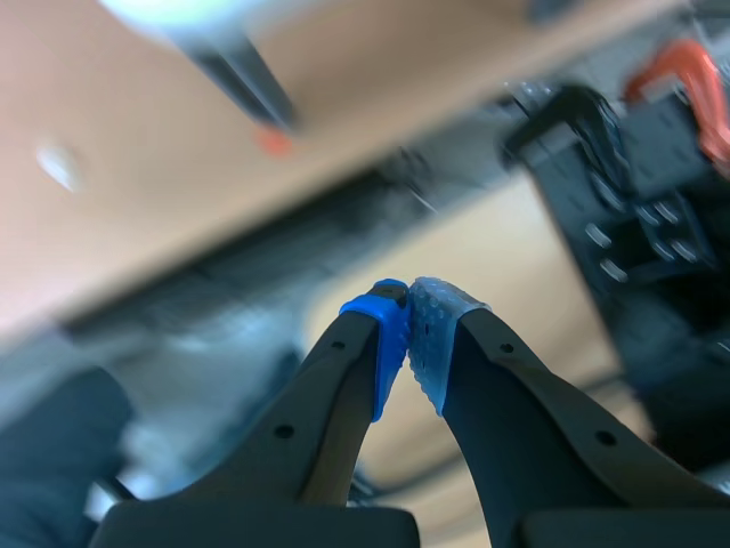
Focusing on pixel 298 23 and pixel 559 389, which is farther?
pixel 298 23

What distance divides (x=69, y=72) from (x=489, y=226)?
1.251ft

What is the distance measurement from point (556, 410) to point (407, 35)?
353mm

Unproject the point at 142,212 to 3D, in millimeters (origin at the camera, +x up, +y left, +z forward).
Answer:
(61, 198, 390)

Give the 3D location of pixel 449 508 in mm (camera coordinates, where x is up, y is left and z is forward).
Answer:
(-202, -73, 399)

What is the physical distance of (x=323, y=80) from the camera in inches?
14.30

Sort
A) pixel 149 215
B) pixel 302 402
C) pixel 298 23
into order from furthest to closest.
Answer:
pixel 149 215
pixel 298 23
pixel 302 402

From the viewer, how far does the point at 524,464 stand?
0.08 m

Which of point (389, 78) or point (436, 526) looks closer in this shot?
point (389, 78)

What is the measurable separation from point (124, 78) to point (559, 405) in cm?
43.0

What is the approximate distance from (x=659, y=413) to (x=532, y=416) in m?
0.38

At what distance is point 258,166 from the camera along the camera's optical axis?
0.38 m

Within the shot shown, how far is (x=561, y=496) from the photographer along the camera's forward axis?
6.8 cm

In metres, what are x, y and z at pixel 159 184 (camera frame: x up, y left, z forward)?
(0.085, 0.181, 0.386)

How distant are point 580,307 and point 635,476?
0.35 m

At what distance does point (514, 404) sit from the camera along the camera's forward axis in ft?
0.26

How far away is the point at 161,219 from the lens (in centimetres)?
39.0

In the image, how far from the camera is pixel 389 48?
35.5 centimetres

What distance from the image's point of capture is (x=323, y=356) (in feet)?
0.29

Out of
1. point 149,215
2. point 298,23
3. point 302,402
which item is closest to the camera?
point 302,402

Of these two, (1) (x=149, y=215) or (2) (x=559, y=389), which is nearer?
(2) (x=559, y=389)

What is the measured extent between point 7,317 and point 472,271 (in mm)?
429

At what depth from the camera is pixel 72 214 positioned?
1.289ft
